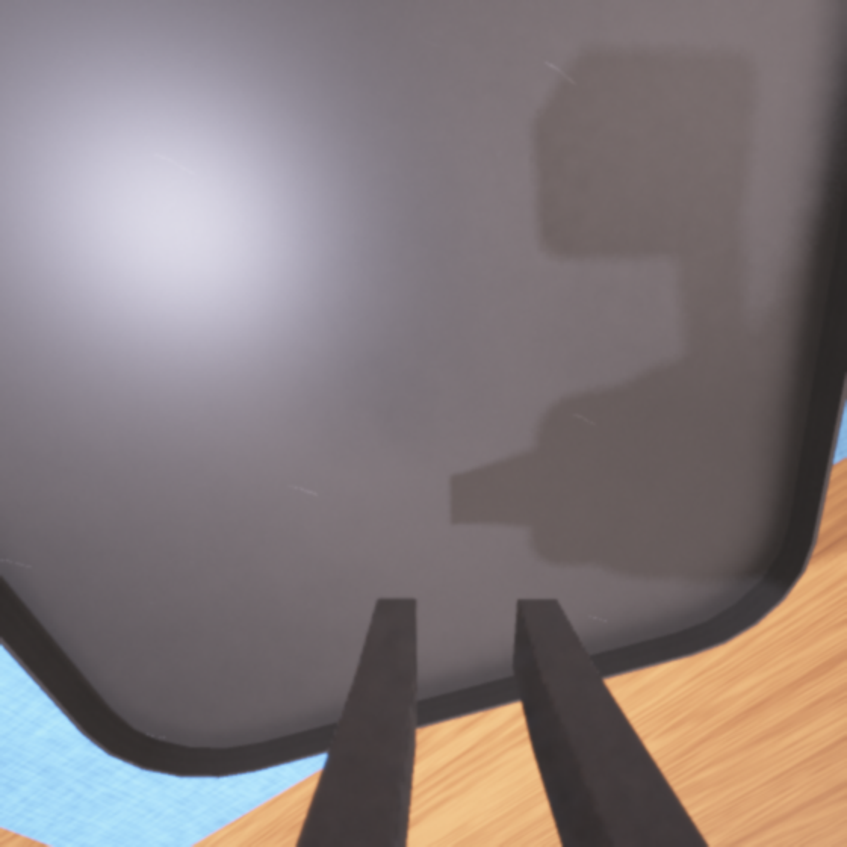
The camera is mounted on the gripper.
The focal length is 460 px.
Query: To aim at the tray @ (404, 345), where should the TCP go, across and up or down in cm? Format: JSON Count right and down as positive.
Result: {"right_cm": -1.5, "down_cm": -5.8}
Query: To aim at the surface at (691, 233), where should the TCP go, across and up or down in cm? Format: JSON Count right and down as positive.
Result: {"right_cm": 7.0, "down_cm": -9.0}
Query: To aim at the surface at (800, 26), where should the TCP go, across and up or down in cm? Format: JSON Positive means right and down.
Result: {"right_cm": 8.7, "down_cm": -13.9}
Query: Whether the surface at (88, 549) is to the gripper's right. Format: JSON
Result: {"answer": false}
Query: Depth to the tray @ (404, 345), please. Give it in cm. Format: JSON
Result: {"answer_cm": 14.1}
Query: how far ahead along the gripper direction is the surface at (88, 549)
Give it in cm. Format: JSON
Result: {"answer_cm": 5.1}
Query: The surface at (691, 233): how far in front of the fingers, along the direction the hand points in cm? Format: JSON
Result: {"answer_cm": 6.1}
